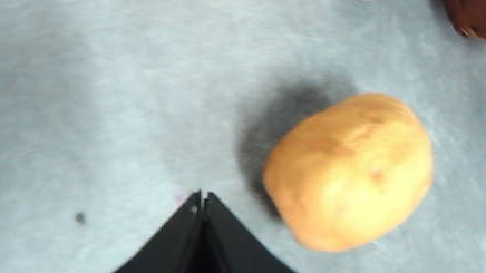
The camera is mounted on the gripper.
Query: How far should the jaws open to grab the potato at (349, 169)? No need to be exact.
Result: 8 cm
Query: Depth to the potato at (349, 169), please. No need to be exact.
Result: 20 cm
